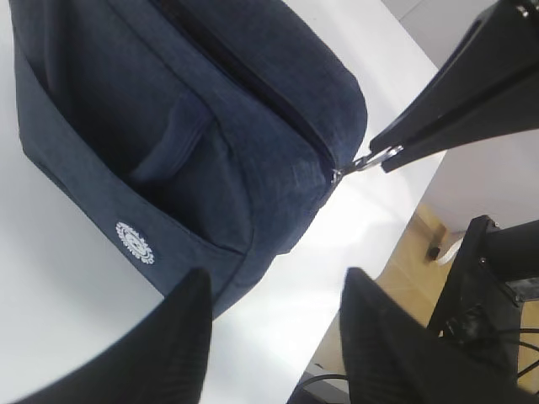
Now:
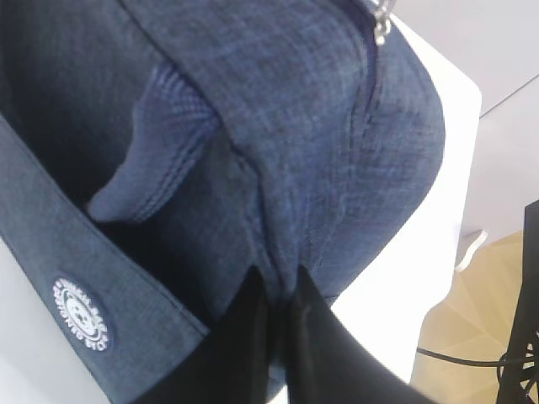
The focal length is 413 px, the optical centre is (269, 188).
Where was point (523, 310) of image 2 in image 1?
[441, 303]
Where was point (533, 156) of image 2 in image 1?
[525, 169]
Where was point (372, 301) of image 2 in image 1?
[303, 274]
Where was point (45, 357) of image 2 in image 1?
[48, 272]
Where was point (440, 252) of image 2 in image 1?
[376, 245]
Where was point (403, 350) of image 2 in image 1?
[320, 315]
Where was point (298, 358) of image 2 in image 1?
on the gripper
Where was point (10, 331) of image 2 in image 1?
[26, 251]
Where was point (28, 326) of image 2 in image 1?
[38, 250]
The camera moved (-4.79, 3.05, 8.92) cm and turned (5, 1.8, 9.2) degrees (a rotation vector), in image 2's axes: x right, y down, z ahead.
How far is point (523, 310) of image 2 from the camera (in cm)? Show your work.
In image 1: (441, 303)
Lens distortion: small
Without the rotation = (441, 303) rotated by (-5, -1.8, -9.2) degrees = (449, 312)
Disparity in x = 449 - 523 = -74 px
Pixels from centre = 449 - 269 = 180 px
Depth = (focal length × move right - pixels from centre × move ahead) / disparity = (413 × (-4.79) - 180 × 8.92) / (-74) = (-1978.27 - 1605.6) / (-74) = -3583.87 / (-74) = 48.4 cm
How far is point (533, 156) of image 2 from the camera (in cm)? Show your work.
In image 1: (525, 169)
Lens distortion: small
Without the rotation = (525, 169) rotated by (-5, -1.8, -9.2) degrees = (503, 166)
Disparity in x = 503 - 533 = -30 px
Pixels from centre = 503 - 269 = 234 px
Depth = (focal length × move right - pixels from centre × move ahead) / disparity = (413 × (-4.79) - 234 × 8.92) / (-30) = (-1978.27 - 2087.28) / (-30) = -4065.55 / (-30) = 135.5 cm
